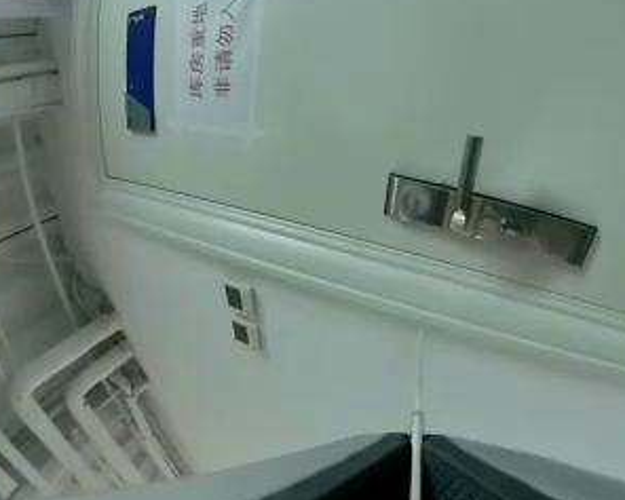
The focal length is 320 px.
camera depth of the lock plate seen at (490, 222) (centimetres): 41.6
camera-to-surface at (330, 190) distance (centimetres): 55.6
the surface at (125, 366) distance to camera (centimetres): 138.6
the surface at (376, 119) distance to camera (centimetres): 46.5
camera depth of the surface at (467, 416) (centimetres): 57.8
